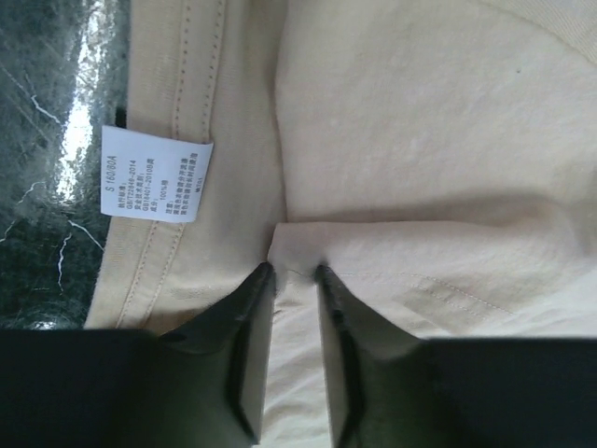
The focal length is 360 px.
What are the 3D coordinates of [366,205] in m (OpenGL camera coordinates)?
(0.027, 0.009, -0.149)

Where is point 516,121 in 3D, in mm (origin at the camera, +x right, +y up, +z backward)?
(86, 42, -143)

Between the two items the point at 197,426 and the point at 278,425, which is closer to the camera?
the point at 197,426

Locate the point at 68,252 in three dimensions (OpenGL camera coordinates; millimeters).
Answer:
(-83, -9, -130)

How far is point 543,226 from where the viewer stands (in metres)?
0.163

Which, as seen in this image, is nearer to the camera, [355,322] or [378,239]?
[355,322]

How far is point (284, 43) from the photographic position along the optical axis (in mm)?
107

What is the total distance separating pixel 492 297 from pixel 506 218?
4.3cm

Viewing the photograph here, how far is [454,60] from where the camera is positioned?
123 millimetres

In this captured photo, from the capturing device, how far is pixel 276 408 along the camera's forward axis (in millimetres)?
217

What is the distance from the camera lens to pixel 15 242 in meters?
0.123

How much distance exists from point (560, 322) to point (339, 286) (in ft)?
0.709

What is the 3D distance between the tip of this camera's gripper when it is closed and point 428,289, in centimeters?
6.9

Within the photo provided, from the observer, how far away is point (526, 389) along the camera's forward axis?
31mm

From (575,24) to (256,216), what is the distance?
135 millimetres

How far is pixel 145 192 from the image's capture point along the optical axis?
118 millimetres

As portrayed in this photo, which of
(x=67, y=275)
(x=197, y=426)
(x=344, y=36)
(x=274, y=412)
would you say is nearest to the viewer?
(x=197, y=426)

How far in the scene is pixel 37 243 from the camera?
125mm

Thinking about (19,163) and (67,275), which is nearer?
(19,163)

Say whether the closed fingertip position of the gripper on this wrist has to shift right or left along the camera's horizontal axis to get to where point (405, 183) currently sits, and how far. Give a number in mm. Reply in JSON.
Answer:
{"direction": "right", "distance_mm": 45}

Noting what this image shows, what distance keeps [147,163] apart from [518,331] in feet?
0.803

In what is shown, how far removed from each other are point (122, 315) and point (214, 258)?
0.151ft

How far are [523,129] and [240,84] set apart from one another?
0.375 feet

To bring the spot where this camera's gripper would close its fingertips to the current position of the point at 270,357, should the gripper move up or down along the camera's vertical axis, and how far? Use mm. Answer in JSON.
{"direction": "down", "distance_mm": 49}

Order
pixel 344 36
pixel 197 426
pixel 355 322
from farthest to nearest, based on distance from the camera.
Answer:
1. pixel 344 36
2. pixel 355 322
3. pixel 197 426

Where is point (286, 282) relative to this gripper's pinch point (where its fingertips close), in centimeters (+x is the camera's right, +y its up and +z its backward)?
(-0.4, -0.4, -0.8)

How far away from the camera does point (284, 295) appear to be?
16.3cm
